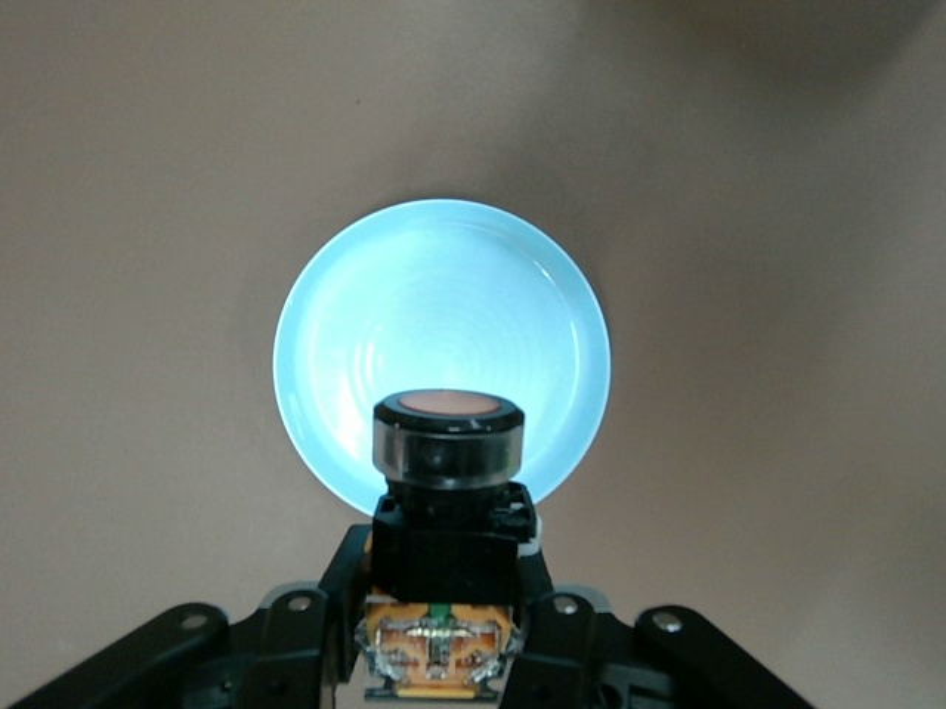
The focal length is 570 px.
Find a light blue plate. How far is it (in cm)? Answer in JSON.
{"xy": [438, 294], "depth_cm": 32.0}
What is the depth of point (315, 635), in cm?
10.5
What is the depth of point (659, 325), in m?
0.34
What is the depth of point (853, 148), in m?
0.33
